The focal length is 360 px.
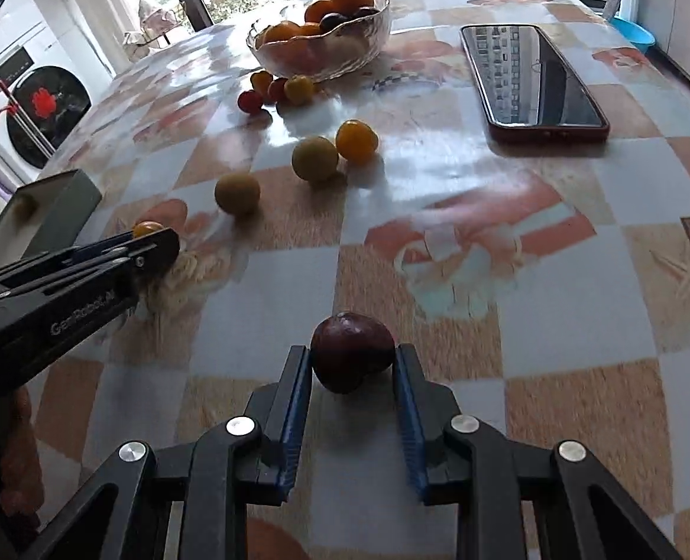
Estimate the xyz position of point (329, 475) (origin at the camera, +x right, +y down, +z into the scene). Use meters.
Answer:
(-0.006, 0.069, 0.115)

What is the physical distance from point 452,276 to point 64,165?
0.50 m

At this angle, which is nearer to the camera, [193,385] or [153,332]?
[193,385]

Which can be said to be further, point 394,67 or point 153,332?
point 394,67

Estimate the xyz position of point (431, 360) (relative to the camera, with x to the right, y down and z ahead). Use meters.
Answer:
(0.031, 0.029, 0.128)

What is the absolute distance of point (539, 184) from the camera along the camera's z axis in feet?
0.51

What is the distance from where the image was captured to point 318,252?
16.7 centimetres

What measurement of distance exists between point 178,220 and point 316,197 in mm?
94

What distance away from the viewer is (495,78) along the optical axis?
0.638ft

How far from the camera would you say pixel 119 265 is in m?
0.13

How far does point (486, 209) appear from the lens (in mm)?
155

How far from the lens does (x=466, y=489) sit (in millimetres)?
64

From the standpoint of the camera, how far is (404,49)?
10.25 inches

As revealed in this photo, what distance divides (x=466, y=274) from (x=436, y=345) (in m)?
0.03

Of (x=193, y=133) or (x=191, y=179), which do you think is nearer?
(x=191, y=179)

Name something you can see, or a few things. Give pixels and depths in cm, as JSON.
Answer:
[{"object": "dark plum", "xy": [352, 357], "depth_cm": 11.6}]

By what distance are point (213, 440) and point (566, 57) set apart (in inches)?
12.65

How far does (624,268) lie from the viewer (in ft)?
0.40
